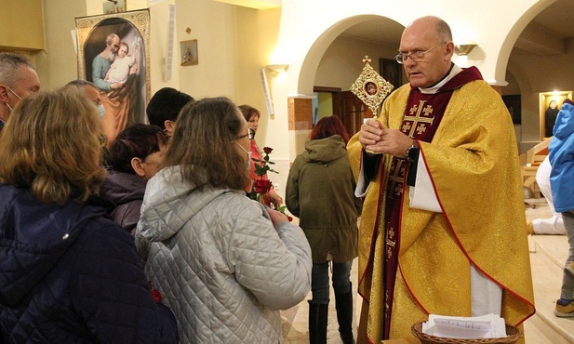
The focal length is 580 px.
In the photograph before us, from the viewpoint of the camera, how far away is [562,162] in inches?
169

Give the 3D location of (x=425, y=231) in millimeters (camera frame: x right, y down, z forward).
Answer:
(580, 247, 2447)

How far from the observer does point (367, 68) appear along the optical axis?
2457 millimetres

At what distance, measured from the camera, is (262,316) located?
1.78m

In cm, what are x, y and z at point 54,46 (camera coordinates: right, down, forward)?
(-433, -233, 1088)

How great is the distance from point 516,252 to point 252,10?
306 inches

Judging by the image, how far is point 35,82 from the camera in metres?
2.71

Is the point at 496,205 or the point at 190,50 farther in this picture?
the point at 190,50

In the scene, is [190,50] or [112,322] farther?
[190,50]

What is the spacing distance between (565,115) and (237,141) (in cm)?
337

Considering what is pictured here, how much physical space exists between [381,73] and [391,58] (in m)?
0.76

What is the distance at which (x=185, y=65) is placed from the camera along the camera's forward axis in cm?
977

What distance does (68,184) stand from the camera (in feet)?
4.49

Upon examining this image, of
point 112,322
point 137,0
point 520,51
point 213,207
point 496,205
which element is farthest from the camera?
point 520,51

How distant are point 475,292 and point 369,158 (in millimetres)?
713

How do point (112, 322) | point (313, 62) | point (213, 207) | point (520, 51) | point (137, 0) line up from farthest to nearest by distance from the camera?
point (520, 51)
point (313, 62)
point (137, 0)
point (213, 207)
point (112, 322)

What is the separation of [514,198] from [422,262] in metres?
0.46

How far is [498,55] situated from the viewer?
7.56 meters

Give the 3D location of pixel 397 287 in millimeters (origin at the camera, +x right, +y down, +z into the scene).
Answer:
(475, 497, 2506)

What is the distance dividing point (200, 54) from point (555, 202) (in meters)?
6.69

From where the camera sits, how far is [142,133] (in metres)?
2.39

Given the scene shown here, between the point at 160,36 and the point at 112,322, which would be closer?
the point at 112,322

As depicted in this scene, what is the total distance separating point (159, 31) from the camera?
7.25 meters
